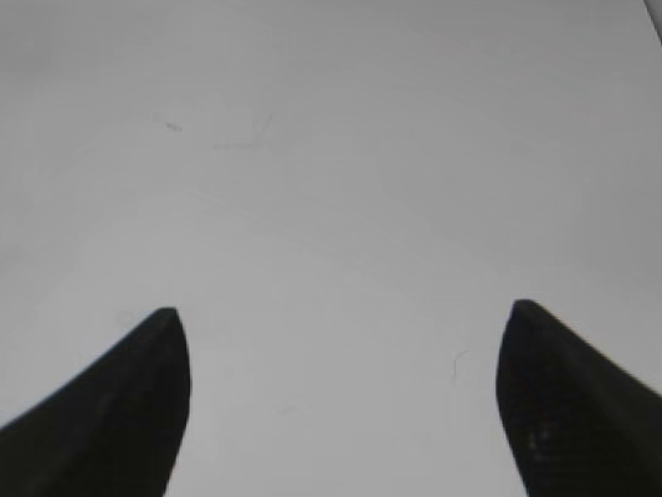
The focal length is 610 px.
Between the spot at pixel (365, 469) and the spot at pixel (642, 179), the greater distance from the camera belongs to the spot at pixel (642, 179).
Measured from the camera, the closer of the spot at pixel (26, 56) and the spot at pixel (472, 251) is the spot at pixel (472, 251).
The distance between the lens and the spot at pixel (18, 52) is 48.0 centimeters.
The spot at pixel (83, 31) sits 49.9 centimeters from the camera.
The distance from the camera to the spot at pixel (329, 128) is 45.4 centimeters.
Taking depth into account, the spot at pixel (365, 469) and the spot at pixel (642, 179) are 29.6 centimeters apart.
